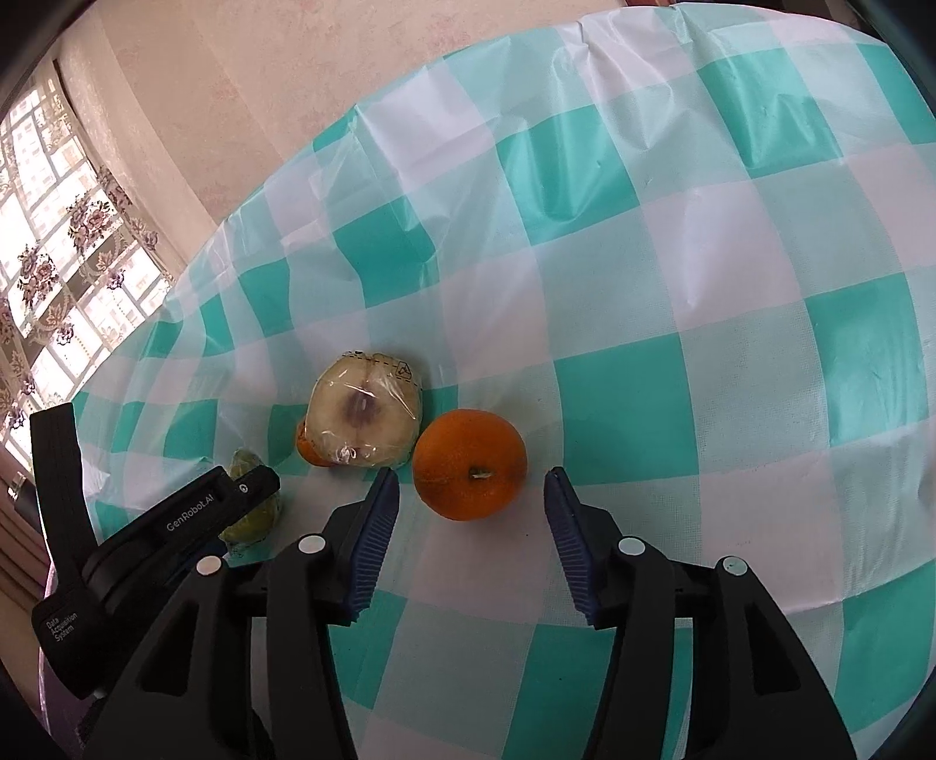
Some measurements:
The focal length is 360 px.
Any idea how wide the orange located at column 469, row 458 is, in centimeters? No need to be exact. Best guess: 4 cm.
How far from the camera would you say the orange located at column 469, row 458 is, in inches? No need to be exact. Somewhere near 5 in.
